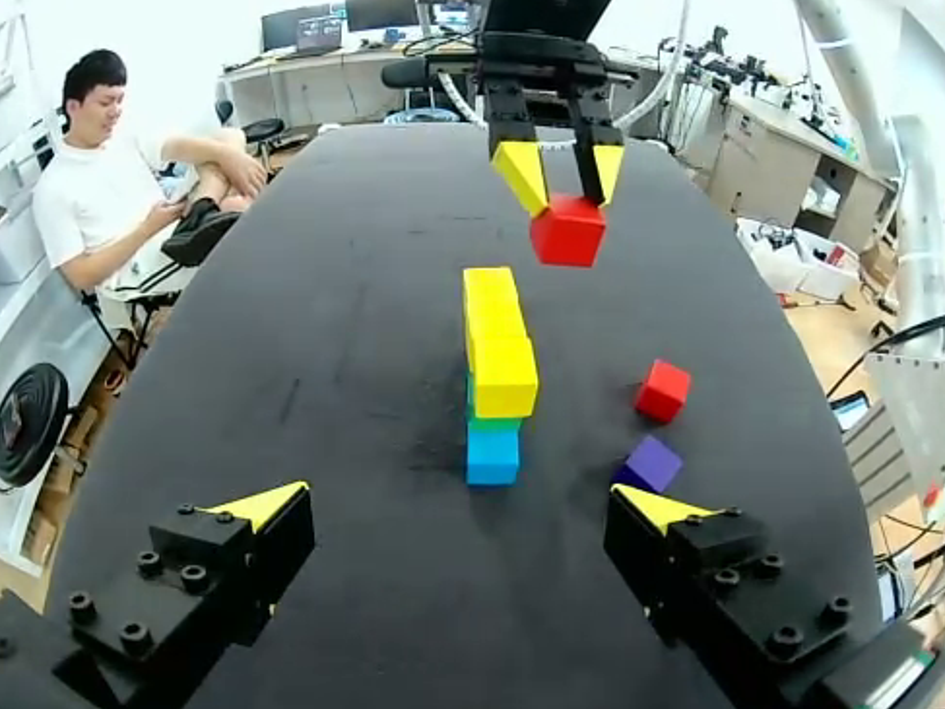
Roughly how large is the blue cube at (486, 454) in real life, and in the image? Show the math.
True span ≈ 3.1 cm
Edges: (466, 454), (519, 454)
Apparent span = 519 - 466 = 53 px
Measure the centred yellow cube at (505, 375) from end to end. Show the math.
True span ≈ 4.1 cm
Edges: (504, 339), (507, 419)
Apparent span = √((507 - 504)² + (419 - 339)²) = 80 px
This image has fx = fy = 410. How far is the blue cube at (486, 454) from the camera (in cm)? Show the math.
Depth = focal length × true span / apparent span = 410 × 3.1 / 53 = 24.0 cm
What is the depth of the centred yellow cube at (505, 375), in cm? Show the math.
Depth = focal length × true span / apparent span = 410 × 4.1 / 80 = 21.0 cm
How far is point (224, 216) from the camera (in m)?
0.763
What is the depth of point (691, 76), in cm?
176.7
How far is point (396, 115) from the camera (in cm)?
151.7
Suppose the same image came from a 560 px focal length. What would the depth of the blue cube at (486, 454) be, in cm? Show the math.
Depth = focal length × true span / apparent span = 560 × 3.1 / 53 = 32.8 cm
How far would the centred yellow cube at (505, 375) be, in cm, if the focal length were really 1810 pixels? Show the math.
Depth = focal length × true span / apparent span = 1810 × 4.1 / 80 = 92.8 cm
